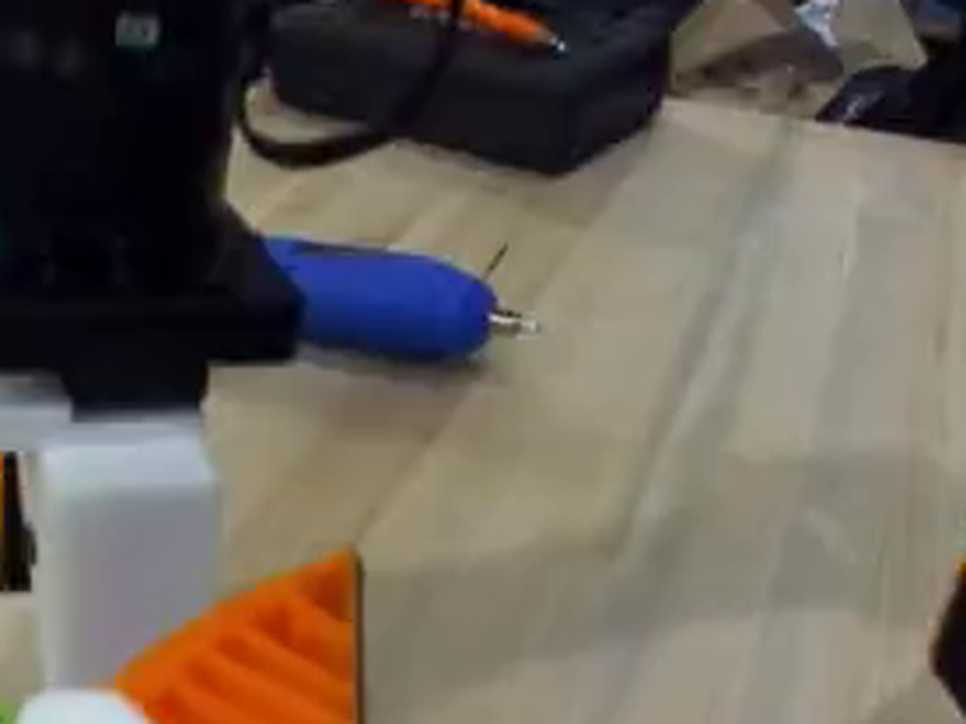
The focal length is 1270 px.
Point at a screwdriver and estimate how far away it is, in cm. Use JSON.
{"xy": [393, 306], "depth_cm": 56.9}
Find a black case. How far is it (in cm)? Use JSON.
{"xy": [533, 106], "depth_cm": 78.5}
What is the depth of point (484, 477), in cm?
51.9
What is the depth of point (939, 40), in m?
1.751
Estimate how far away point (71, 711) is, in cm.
15.3
